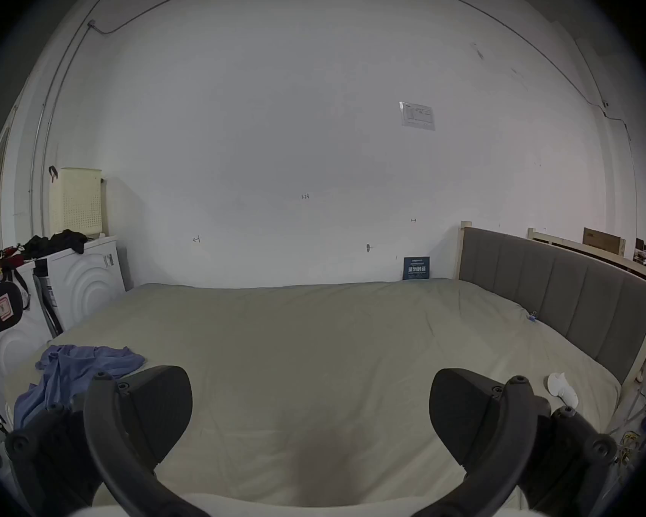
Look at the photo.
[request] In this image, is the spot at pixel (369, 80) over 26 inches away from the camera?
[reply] yes
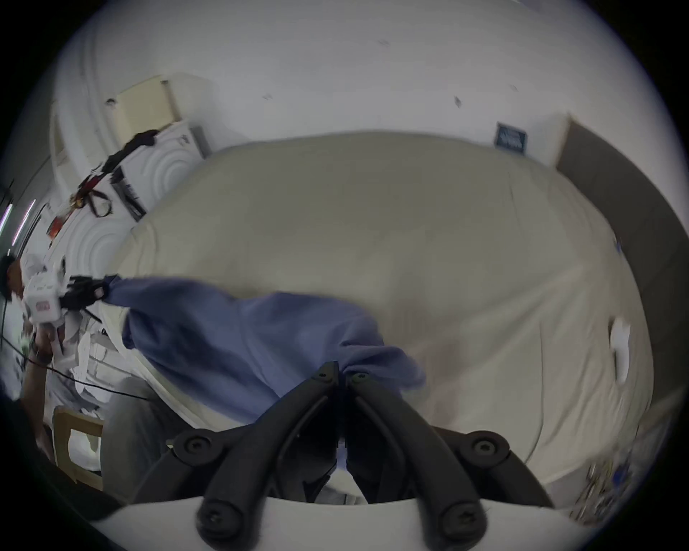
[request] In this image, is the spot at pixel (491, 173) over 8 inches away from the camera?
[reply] yes
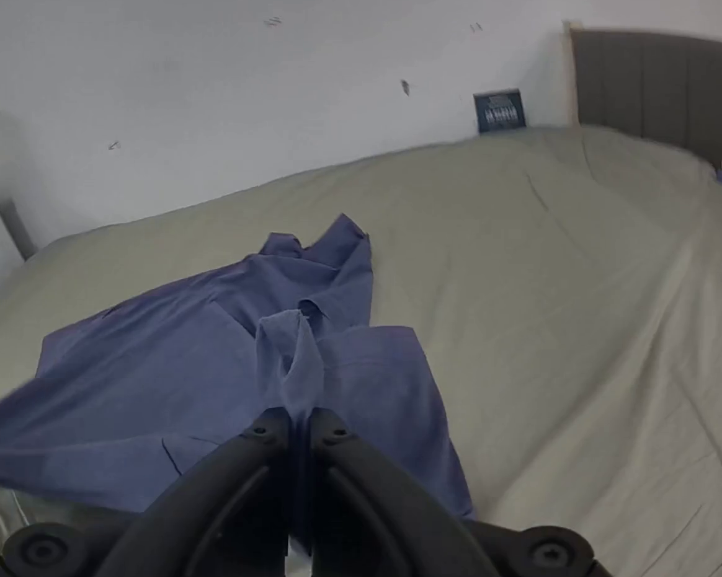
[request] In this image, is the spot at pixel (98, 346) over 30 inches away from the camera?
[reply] no
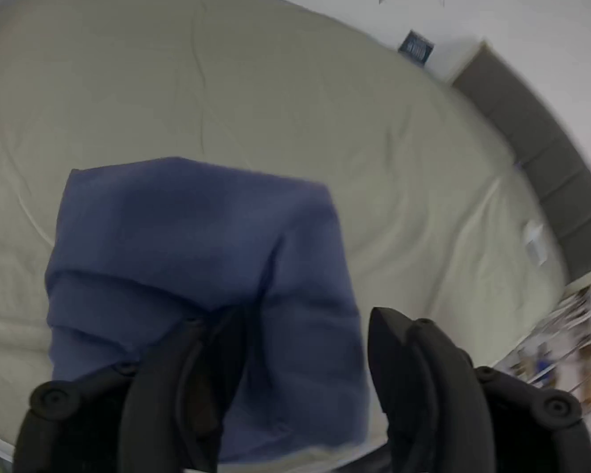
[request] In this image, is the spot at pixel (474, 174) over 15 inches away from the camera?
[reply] yes
